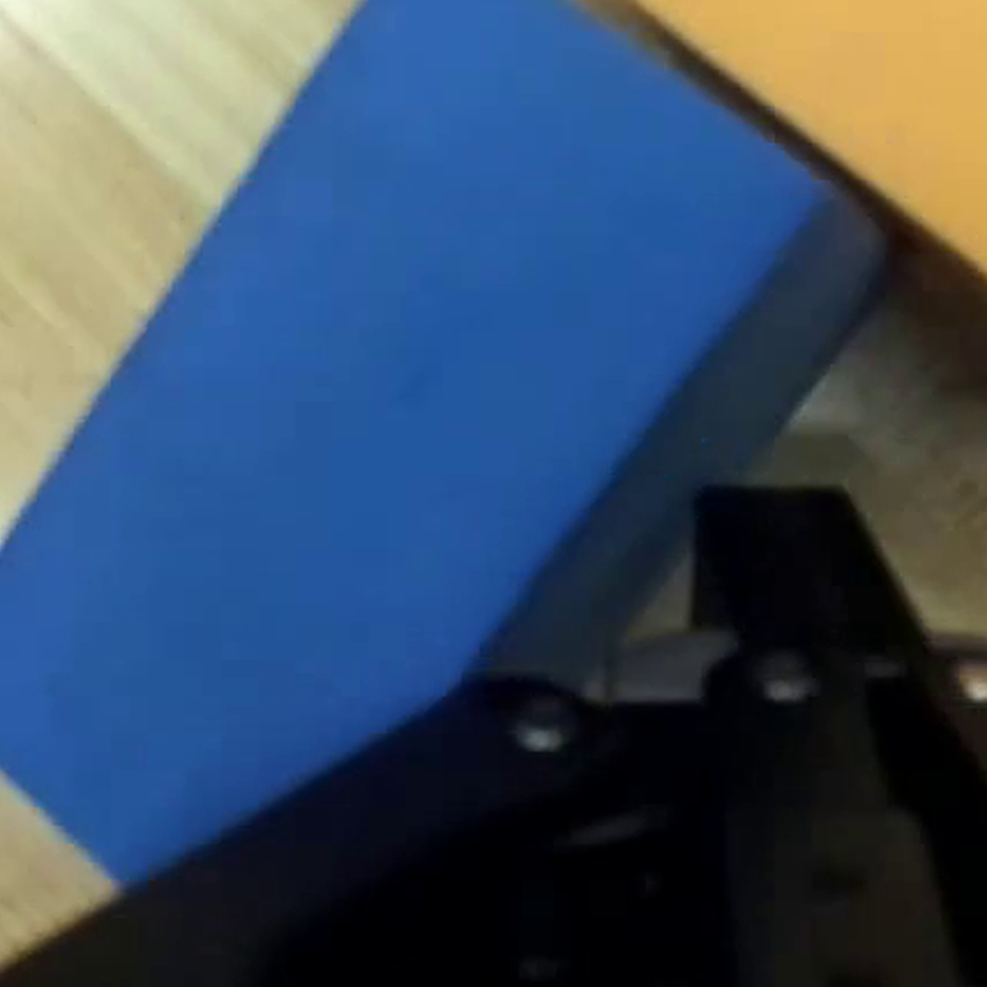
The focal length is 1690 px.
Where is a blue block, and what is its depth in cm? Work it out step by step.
Position in the image: (506, 319)
Endpoints: (115, 874), (672, 71)
Size in the image = √((672 − 115)² + (874 − 71)²) = 977 px
Actual size ≈ 6.4 cm
Distance = focal length × actual size / size in the image = 1690 × 6.4 / 977 = 11.1 cm
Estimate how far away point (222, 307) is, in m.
0.11
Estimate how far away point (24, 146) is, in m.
0.21
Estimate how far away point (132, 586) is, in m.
0.11
